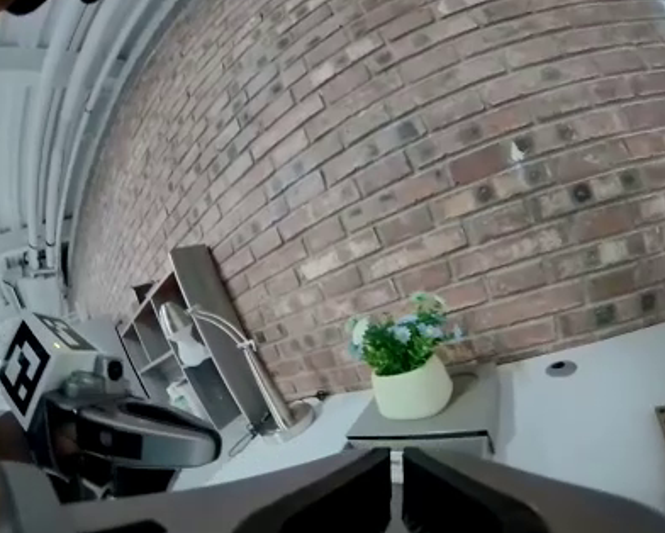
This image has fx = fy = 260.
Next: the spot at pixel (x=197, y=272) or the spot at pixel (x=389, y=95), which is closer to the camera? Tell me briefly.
The spot at pixel (x=389, y=95) is closer to the camera.

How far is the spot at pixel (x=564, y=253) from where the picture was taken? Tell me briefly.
The depth is 35.9 centimeters.

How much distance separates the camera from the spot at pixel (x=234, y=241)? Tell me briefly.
Its depth is about 79.1 centimeters.

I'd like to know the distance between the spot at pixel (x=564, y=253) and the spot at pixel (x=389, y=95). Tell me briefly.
Approximately 46.6 centimeters.

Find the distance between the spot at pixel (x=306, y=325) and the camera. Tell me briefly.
Its depth is about 69.3 centimeters.

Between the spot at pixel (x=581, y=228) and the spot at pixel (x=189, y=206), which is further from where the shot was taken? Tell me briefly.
The spot at pixel (x=189, y=206) sits farther back.

